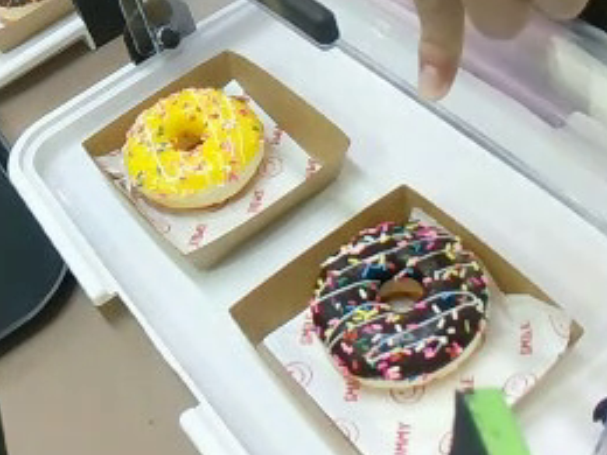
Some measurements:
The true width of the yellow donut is 92mm.
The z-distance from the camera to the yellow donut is 572mm.
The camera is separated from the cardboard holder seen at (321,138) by 538mm.
